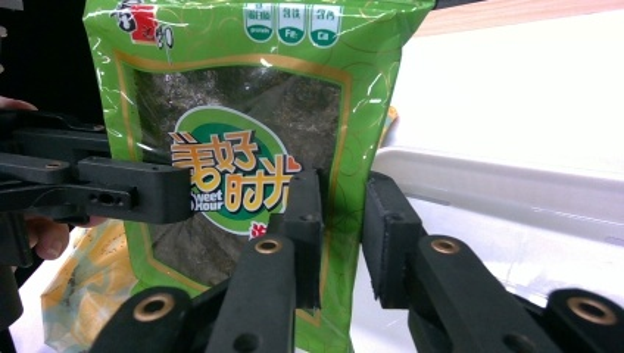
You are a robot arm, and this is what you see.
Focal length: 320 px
Question: Find the distance between the spot at (562,274) and the camera.
Answer: approximately 0.168 m

Question: How far would I have to move to get from the spot at (155,65) to the spot at (69,175) in a straight line?
Answer: approximately 0.058 m

Question: Which one is more in the foreground, the spot at (84,253) or the spot at (69,175)?
Answer: the spot at (69,175)

Question: Order the spot at (490,183) and the spot at (383,202) by distance to the camera: which is closest?
Answer: the spot at (383,202)

Question: how far between the spot at (490,183) and the spot at (383,202)
Answer: approximately 0.147 m

Question: Depth reading at the spot at (90,259)?
Answer: approximately 0.289 m

Question: How far into the scene is the spot at (155,65), counting from the camera?
Answer: approximately 0.100 m

